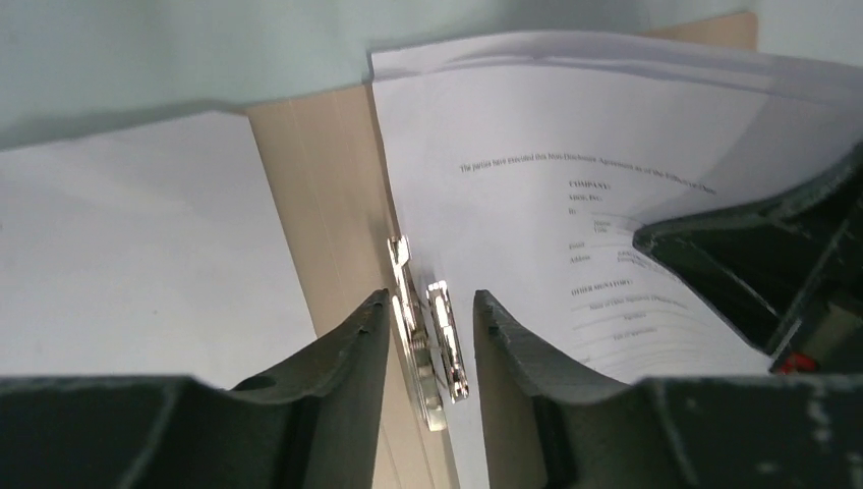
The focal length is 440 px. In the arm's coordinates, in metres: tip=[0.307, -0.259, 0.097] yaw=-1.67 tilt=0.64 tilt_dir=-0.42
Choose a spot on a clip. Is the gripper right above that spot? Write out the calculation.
Clip: pixel (428, 331)
Spot straight below the gripper: (394, 240)
Offset right in the picture: about 0.019 m
Offset up in the picture: about -0.055 m
Picture right, in the arm's axes = (cos(yaw), sin(yaw)) = (cos(-1.67), sin(-1.67)) = (-0.099, -0.995)
Picture up, in the arm's axes = (-sin(yaw), cos(yaw)) = (0.995, -0.099)
Move = offset right * picture right + offset up * picture up = 0.019 * (-0.099, -0.995) + (-0.055) * (0.995, -0.099) = (-0.057, -0.013) m
New position = tip + move = (0.307, -0.259) + (-0.057, -0.013) = (0.250, -0.272) m
Length of the move = sqrt((-0.057)^2 + (-0.013)^2) = 0.058 m
Lined up (within 0.02 m)? 0.058 >= 0.02, so no
